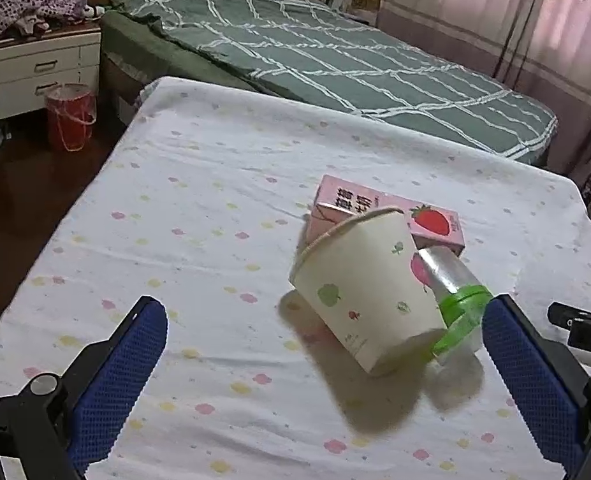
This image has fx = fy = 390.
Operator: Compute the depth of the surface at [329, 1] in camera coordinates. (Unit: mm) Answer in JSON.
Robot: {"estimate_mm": 3005}
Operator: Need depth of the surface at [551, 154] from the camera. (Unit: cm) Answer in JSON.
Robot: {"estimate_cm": 250.0}
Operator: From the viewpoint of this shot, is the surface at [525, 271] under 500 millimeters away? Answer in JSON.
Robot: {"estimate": true}
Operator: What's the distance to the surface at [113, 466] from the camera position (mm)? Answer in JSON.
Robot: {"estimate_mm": 156}
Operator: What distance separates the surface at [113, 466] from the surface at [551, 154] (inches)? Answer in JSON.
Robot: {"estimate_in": 126.1}
